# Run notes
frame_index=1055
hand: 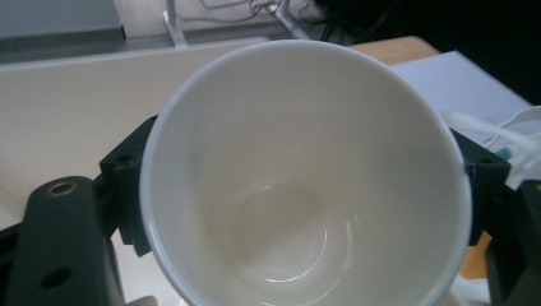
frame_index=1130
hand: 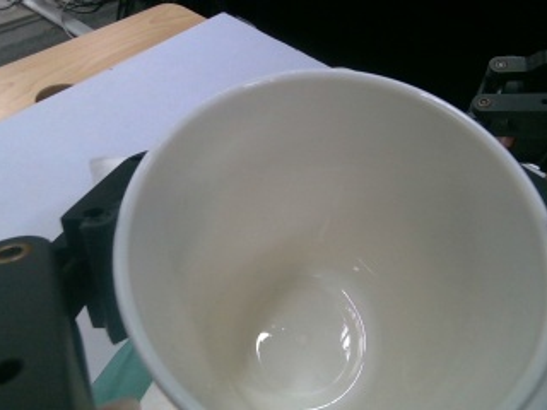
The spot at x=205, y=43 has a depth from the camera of 0.5 m.
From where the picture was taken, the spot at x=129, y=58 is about 0.5 m away.
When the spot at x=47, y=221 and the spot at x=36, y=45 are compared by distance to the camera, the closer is the spot at x=47, y=221.
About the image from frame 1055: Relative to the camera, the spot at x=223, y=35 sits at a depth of 1.7 m.
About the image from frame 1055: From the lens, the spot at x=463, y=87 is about 0.5 m away.
